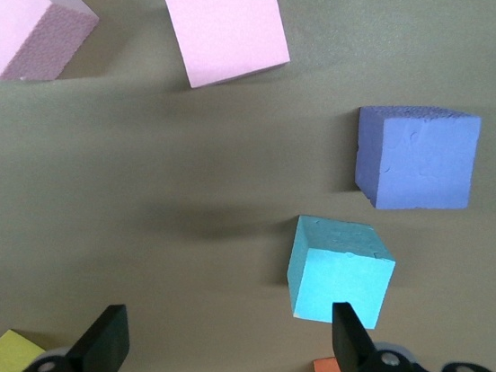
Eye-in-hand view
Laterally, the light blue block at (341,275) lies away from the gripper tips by 7.3 cm right.
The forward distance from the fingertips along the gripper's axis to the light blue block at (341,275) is 7.5 cm.
